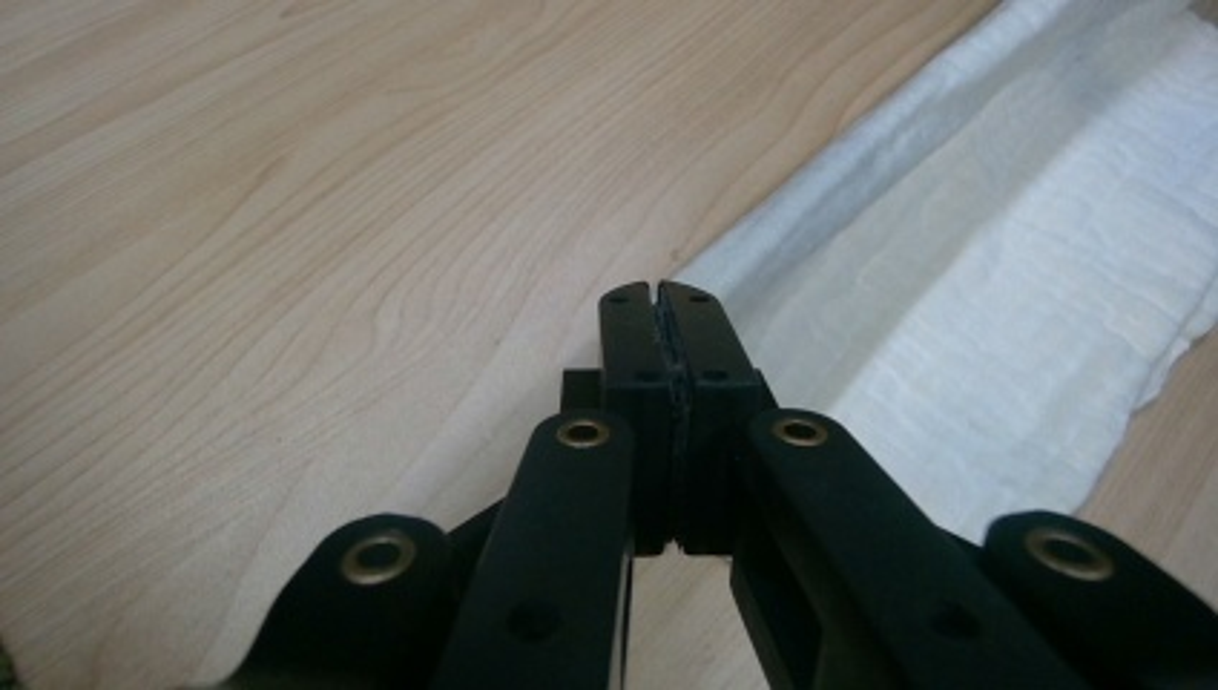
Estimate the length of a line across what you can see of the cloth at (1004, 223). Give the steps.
True size ~ 12.7 cm
Edge pixels: (897, 94), (1148, 397)
Apparent size = sqrt((1148 - 897)**2 + (397 - 94)**2) = 393 px
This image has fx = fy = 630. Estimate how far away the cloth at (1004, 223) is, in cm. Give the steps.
Distance from the camera = focal length * true size / apparent size = 630 * 12.7 / 393 = 20.4 cm
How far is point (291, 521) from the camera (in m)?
0.16
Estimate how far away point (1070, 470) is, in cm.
17.2
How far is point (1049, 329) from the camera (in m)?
0.19
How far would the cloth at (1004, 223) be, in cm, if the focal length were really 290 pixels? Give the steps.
Distance from the camera = focal length * true size / apparent size = 290 * 12.7 / 393 = 9.4 cm
